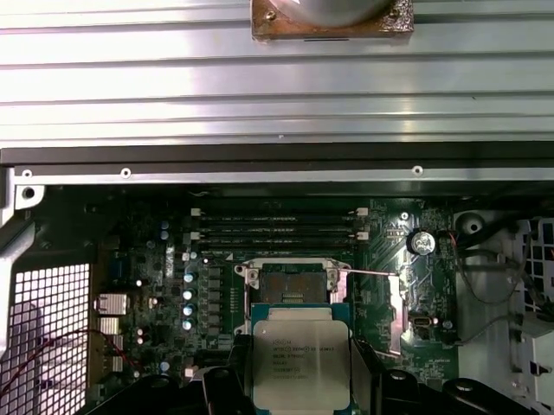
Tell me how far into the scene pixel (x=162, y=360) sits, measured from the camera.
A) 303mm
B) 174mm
A)

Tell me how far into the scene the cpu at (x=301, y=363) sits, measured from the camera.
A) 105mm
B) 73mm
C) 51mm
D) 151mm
D)

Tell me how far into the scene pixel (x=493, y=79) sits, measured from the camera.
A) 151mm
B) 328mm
B)

